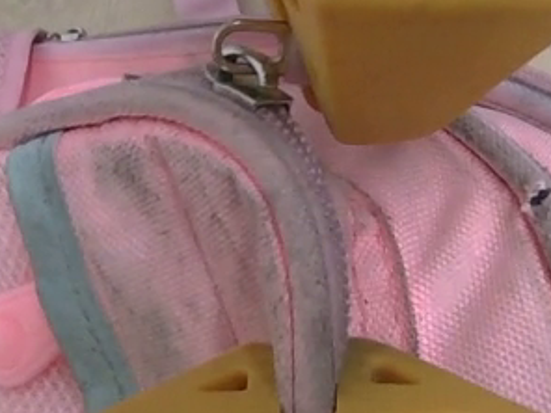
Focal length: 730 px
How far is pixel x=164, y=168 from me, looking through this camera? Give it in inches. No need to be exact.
It's 4 in away.
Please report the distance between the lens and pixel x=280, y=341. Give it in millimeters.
84 mm.
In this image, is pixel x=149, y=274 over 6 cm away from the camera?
Yes
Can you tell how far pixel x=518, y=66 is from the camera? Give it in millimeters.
Depth: 85 mm.
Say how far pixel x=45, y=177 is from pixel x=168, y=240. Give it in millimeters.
It comes to 22 mm.
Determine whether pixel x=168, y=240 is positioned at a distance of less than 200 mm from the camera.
Yes
